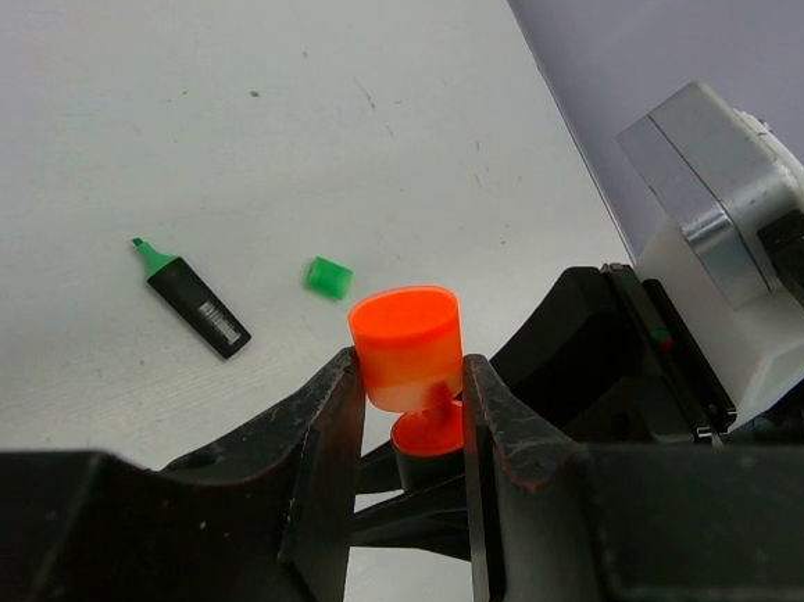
Jaw opening for the marker at (171, 276) in inches?
Answer: Approximately 1.0 inches
Width of the orange cap at (406, 329) please. [inches]
Answer: Approximately 1.0 inches
I'd like to know the distance between the marker at (171, 276) and the orange cap at (406, 329). [inches]
Answer: Approximately 11.2 inches
Tell me the actual length of the marker at (171, 276). [inches]
Answer: Approximately 3.9 inches
Out of the small square at (328, 278) and the orange cap at (406, 329), which is closer in?
Answer: The orange cap
distance from camera to the marker at (171, 276) in inches?
Answer: Approximately 14.1 inches
